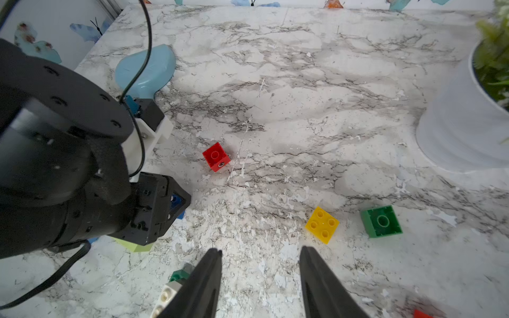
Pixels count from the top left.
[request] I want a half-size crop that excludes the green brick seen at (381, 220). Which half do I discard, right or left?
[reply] right
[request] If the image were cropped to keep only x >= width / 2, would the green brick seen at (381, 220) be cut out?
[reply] no
